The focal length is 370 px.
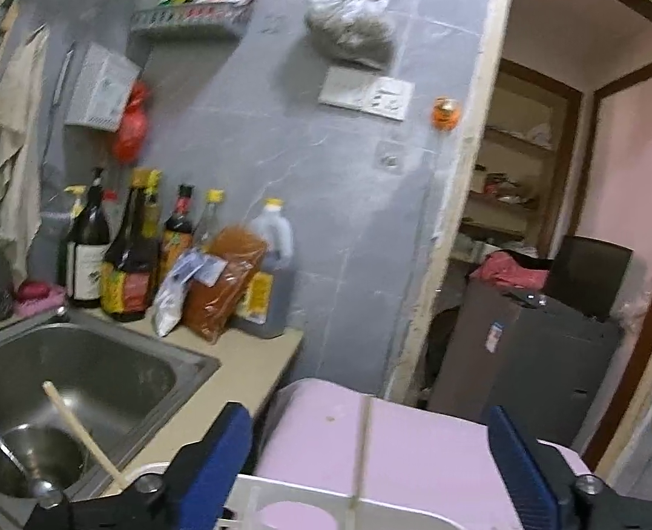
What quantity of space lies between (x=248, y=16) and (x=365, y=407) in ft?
2.673

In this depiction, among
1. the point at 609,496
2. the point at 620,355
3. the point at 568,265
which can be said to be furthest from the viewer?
the point at 568,265

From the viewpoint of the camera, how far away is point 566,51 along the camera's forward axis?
1.607 meters

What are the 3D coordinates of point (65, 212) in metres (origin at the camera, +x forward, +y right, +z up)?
(0.611, -0.525, 0.121)

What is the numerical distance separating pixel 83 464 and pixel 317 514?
0.346 meters

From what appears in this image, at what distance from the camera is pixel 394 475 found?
1.204 feet

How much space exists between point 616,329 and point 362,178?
109.4cm

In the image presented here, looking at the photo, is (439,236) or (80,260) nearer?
(80,260)

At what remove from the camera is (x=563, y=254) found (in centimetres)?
144.5

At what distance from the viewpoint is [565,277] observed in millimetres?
1378

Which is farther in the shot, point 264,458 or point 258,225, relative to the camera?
point 258,225

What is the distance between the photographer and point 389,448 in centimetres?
41.5

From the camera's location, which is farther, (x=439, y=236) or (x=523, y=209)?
(x=523, y=209)

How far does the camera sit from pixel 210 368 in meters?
0.526

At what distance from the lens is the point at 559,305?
1.291 m

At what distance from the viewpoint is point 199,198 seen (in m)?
0.764

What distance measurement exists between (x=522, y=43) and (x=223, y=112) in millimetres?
1883

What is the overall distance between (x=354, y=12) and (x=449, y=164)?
1.175 feet

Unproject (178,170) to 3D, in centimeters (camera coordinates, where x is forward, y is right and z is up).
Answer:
(76.3, -32.7, 21.4)

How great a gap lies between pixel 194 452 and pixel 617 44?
230.6 cm

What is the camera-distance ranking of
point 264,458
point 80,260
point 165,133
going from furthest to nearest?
1. point 165,133
2. point 80,260
3. point 264,458

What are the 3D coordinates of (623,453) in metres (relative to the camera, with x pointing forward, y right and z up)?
(0.694, 0.835, -0.510)

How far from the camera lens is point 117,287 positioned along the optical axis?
0.574m
